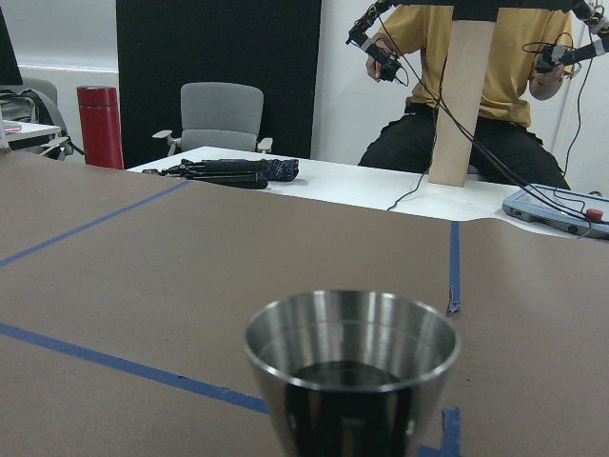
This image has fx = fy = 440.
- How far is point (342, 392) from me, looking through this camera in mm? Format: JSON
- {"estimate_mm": 177}
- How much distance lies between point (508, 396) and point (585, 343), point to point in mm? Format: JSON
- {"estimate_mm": 109}
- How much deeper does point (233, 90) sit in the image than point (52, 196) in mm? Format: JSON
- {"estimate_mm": 1722}
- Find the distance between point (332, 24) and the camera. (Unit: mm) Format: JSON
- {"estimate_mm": 2280}
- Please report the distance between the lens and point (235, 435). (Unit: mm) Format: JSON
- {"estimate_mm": 245}
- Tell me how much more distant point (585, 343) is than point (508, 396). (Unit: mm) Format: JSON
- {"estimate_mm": 60}
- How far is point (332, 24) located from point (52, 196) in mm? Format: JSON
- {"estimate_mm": 2025}
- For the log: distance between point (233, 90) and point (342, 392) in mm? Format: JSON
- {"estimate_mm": 2320}
